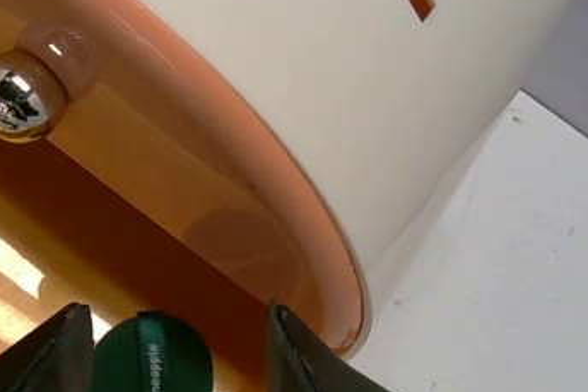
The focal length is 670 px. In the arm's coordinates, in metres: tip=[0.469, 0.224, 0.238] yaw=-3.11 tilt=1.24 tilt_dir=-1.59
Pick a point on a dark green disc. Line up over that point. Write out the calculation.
Dark green disc: pixel (150, 382)
Going straight down, the gripper lands at: (143, 388)
Gap right in the image: about 0.003 m
Gap up in the image: about 0.002 m
Image right, in the arm's axes = (cos(yaw), sin(yaw)) = (cos(-3.11), sin(-3.11)) = (-1.000, -0.032)
Image up, in the arm's axes = (-sin(yaw), cos(yaw)) = (0.032, -1.000)
Move = gap right * image right + gap up * image up = 0.003 * (-1.000, -0.032) + 0.002 * (0.032, -1.000) = (-0.003, -0.002) m
Target = tip + move = (0.469, 0.224) + (-0.003, -0.002) = (0.466, 0.222) m
Distance to move = sqrt((-0.003)^2 + (-0.002)^2) = 0.004 m
Lined up before moving (within 0.02 m)? 0.004 < 0.02, so yes
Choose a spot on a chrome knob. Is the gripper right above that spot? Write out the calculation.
Chrome knob: pixel (7, 100)
Going straight down, the gripper lands at: (143, 388)
Gap right in the image: about -0.042 m
Gap up in the image: about 0.053 m
Image right, in the arm's axes = (cos(yaw), sin(yaw)) = (cos(-3.11), sin(-3.11)) = (-1.000, -0.032)
Image up, in the arm's axes = (-sin(yaw), cos(yaw)) = (0.032, -1.000)
Move = gap right * image right + gap up * image up = -0.042 * (-1.000, -0.032) + 0.053 * (0.032, -1.000) = (0.044, -0.052) m
Target = tip + move = (0.469, 0.224) + (0.044, -0.052) = (0.513, 0.172) m
Distance to move = sqrt(0.044^2 + (-0.052)^2) = 0.068 m
Lined up (within 0.02 m)? 0.068 >= 0.02, so no
